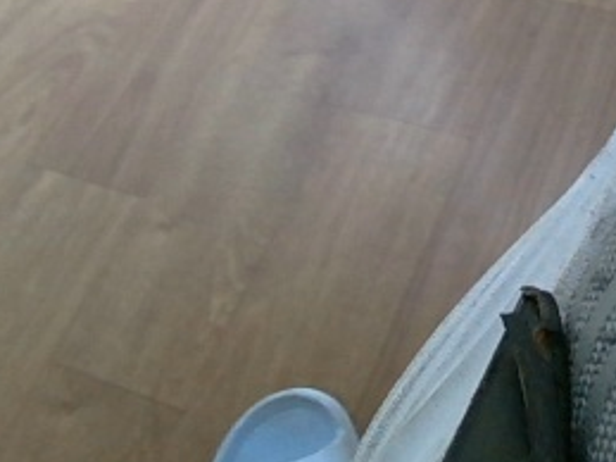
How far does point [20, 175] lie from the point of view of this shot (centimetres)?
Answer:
Roughly 71.5 centimetres.
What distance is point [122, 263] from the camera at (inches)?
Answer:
Roughly 25.9 inches.
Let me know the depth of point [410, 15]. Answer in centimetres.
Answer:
Roughly 67.7 centimetres.
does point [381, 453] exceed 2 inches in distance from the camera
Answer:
Yes.
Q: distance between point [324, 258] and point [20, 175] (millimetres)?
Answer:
Roughly 242 millimetres.
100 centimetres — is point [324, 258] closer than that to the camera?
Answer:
Yes.
